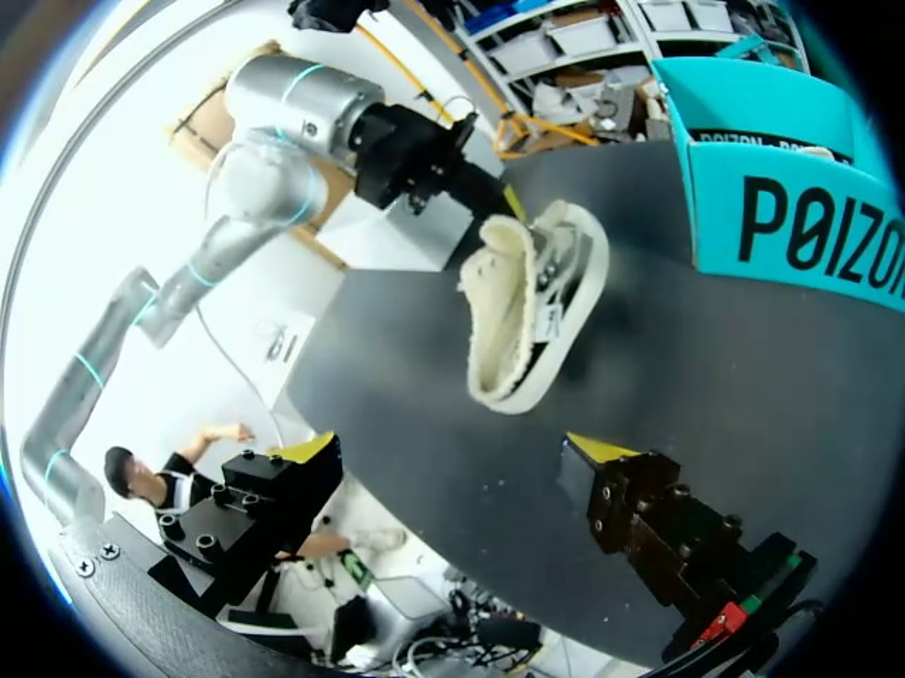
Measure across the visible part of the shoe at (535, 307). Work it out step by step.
Actual size ~ 13.6 cm
Endpoints: (461, 271), (579, 329)
Size in pixels = sqrt((579 - 461)**2 + (329 - 271)**2) = 131 px
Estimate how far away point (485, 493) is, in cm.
27.4
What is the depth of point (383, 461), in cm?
37.8
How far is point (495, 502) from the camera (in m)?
0.26
